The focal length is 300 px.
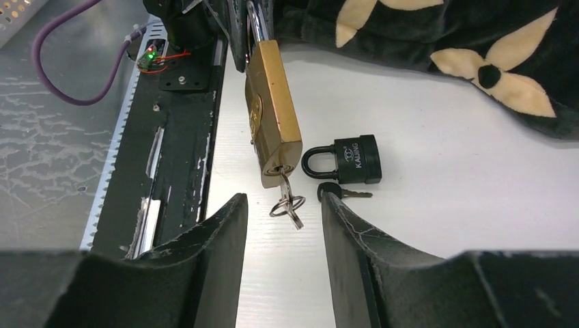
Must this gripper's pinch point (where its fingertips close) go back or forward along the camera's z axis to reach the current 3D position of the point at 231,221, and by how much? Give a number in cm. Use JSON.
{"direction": "back", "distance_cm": 4.5}

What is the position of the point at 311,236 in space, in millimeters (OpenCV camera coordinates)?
(25, 77, 322)

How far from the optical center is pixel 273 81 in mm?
125

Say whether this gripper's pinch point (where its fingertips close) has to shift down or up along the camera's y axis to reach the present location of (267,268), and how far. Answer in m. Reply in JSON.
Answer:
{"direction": "down", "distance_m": 0.092}

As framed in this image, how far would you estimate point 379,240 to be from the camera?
0.087 meters

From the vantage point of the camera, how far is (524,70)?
1.146 feet

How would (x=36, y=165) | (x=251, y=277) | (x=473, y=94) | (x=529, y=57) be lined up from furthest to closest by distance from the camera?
(x=473, y=94) > (x=36, y=165) > (x=529, y=57) > (x=251, y=277)

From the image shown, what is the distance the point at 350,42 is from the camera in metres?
0.395

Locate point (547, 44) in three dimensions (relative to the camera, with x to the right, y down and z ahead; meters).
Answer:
(0.287, -0.133, 0.324)

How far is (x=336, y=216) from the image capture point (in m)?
0.109

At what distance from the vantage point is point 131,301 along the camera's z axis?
1.67 inches

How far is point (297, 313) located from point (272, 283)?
0.120ft

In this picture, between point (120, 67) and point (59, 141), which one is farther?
point (120, 67)

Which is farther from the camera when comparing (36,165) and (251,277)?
(36,165)

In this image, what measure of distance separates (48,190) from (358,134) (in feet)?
1.256

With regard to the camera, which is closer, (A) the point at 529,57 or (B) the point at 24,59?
(A) the point at 529,57

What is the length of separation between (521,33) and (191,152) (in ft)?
1.337

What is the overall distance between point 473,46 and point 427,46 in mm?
53

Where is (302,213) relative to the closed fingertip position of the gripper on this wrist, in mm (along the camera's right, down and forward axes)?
(18, 38, 184)

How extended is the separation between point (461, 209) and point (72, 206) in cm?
44.7

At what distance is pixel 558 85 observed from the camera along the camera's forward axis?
1.094ft

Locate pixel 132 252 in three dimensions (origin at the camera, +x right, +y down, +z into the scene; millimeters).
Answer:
(-166, 94, 314)

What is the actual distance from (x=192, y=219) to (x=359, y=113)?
9.74 inches

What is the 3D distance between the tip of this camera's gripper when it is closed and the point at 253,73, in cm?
6.3

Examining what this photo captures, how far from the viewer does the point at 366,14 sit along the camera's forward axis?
0.364 metres

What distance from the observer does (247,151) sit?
0.370 m

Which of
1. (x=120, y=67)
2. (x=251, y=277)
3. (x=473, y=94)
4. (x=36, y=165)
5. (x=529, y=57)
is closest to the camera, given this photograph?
(x=251, y=277)
